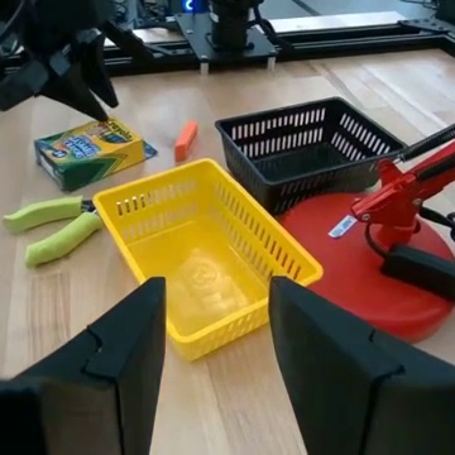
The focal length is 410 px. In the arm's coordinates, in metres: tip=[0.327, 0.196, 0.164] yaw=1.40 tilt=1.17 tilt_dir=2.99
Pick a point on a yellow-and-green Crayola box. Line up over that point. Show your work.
Yellow-and-green Crayola box: pixel (97, 149)
Spot straight below the gripper: below the image
Offset right in the image: about -0.106 m
Offset up in the image: about 0.297 m
Image right, in the arm's axes = (cos(yaw), sin(yaw)) = (cos(1.40), sin(1.40)) = (0.170, 0.985)
Image up, in the arm's axes = (-sin(yaw), cos(yaw)) = (-0.985, 0.170)
Move = offset right * image right + offset up * image up = -0.106 * (0.170, 0.985) + 0.297 * (-0.985, 0.170) = (-0.311, -0.054) m
Goal = tip + move = (0.327, 0.196) + (-0.311, -0.054) = (0.016, 0.142) m
Distance to move = sqrt((-0.311)^2 + (-0.054)^2) = 0.316 m
Lined up before moving (within 0.02 m)? 0.316 >= 0.02, so no
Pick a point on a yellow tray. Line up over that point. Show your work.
Yellow tray: pixel (195, 233)
Spot straight below the gripper: below the image
Offset right in the image: about -0.007 m
Offset up in the image: about 0.200 m
Image right, in the arm's axes = (cos(yaw), sin(yaw)) = (cos(1.40), sin(1.40)) = (0.170, 0.985)
Image up, in the arm's axes = (-sin(yaw), cos(yaw)) = (-0.985, 0.170)
Move = offset right * image right + offset up * image up = -0.007 * (0.170, 0.985) + 0.200 * (-0.985, 0.170) = (-0.198, 0.027) m
Goal = tip + move = (0.327, 0.196) + (-0.198, 0.027) = (0.129, 0.223) m
Distance to move = sqrt((-0.198)^2 + 0.027^2) = 0.200 m
Lined up before moving (within 0.02 m)? 0.200 >= 0.02, so no
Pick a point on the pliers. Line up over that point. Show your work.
Pliers: pixel (43, 212)
Spot straight below the gripper: below the image
Offset right in the image: about -0.147 m
Offset up in the image: about 0.218 m
Image right, in the arm's axes = (cos(yaw), sin(yaw)) = (cos(1.40), sin(1.40)) = (0.170, 0.985)
Image up, in the arm's axes = (-sin(yaw), cos(yaw)) = (-0.985, 0.170)
Move = offset right * image right + offset up * image up = -0.147 * (0.170, 0.985) + 0.218 * (-0.985, 0.170) = (-0.240, -0.108) m
Goal = tip + move = (0.327, 0.196) + (-0.240, -0.108) = (0.087, 0.088) m
Distance to move = sqrt((-0.240)^2 + (-0.108)^2) = 0.263 m
Lined up before moving (within 0.02 m)? 0.263 >= 0.02, so no
